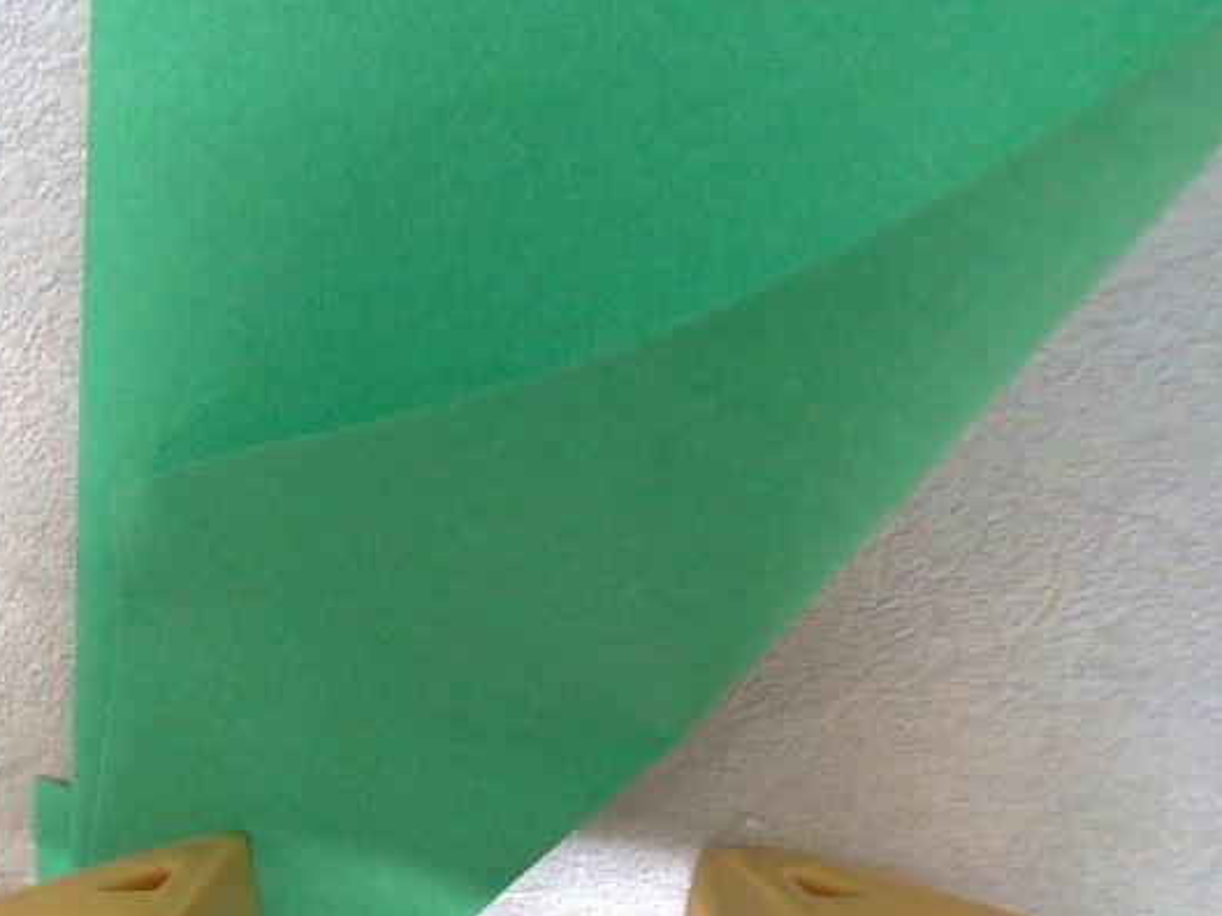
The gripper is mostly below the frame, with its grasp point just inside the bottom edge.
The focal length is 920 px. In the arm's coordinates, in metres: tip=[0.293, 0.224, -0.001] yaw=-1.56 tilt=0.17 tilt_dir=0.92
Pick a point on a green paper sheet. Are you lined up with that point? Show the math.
Green paper sheet: pixel (529, 332)
Where the gripper would land: (488, 875)
Offset right in the image ≈ 0.004 m
Offset up in the image ≈ 0.055 m
Image right, in the arm's axes = (cos(yaw), sin(yaw)) = (cos(-1.56), sin(-1.56)) = (0.011, -1.000)
Image up, in the arm's axes = (-sin(yaw), cos(yaw)) = (1.000, 0.011)
Move = offset right × image right + offset up × image up = 0.004 × (0.011, -1.000) + 0.055 × (1.000, 0.011) = (0.055, -0.003) m
Target = tip + move = (0.293, 0.224) + (0.055, -0.003) = (0.348, 0.221) m
Distance to move = √(0.055² + (-0.003)²) = 0.055 m
Lined up (within 0.02 m)? 0.055 ≥ 0.02, so no
